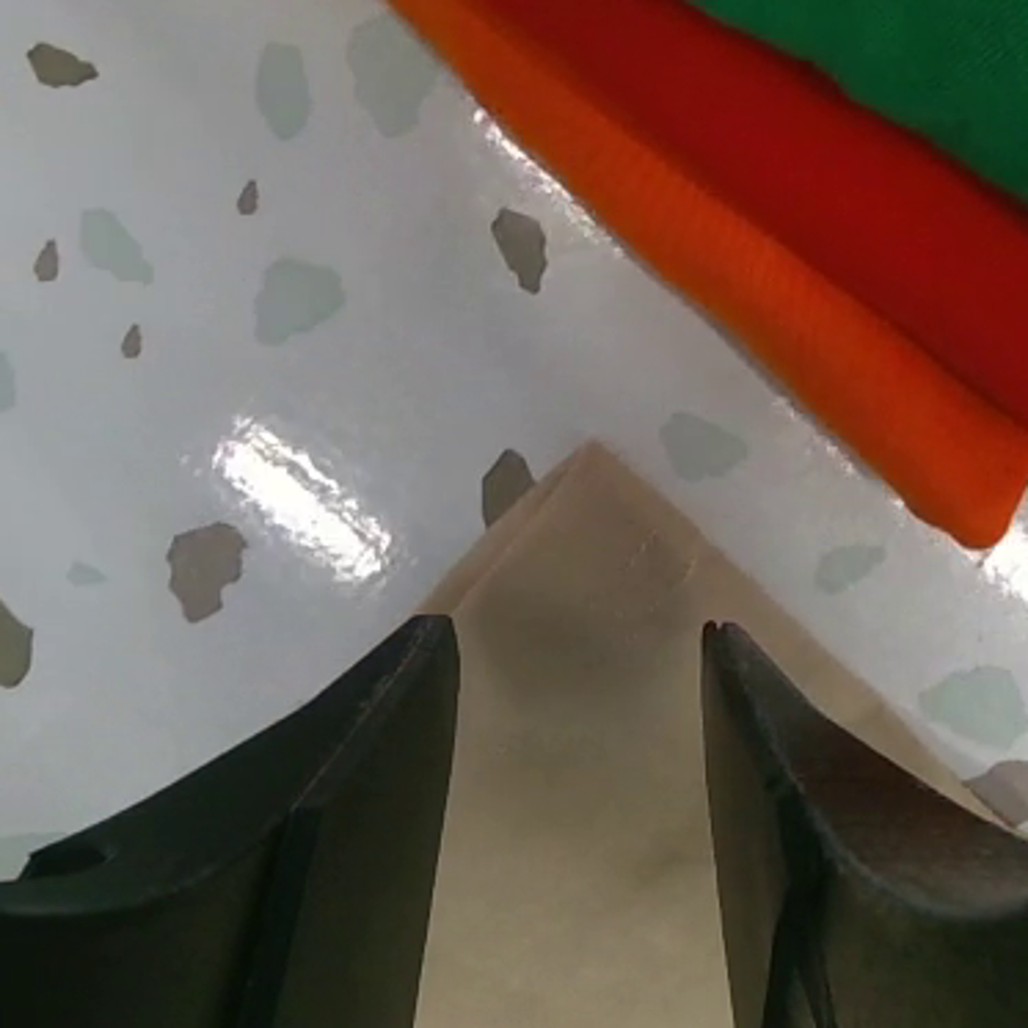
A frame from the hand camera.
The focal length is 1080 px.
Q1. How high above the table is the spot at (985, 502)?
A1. 24 mm

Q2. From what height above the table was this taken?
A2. 166 mm

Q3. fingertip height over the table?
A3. 23 mm

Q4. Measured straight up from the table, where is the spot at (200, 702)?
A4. 0 mm

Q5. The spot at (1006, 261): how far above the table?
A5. 36 mm

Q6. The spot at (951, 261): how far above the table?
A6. 35 mm

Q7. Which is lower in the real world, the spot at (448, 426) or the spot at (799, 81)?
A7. the spot at (448, 426)

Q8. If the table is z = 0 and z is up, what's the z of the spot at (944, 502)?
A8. 23 mm

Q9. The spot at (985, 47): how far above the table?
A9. 65 mm

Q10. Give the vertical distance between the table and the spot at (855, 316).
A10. 25 mm

